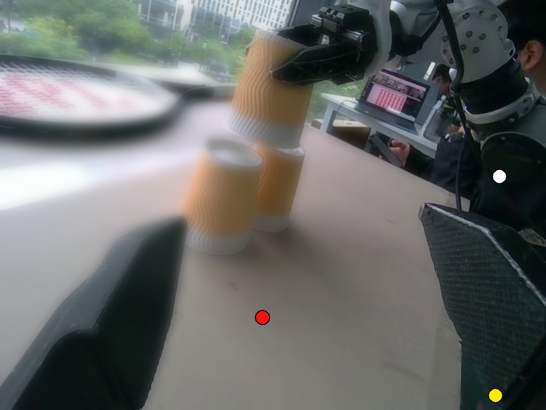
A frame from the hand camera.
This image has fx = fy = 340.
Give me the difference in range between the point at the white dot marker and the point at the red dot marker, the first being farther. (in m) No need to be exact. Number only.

0.14

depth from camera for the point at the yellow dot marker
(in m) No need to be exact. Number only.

0.07

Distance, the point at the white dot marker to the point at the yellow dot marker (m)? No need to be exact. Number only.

0.39

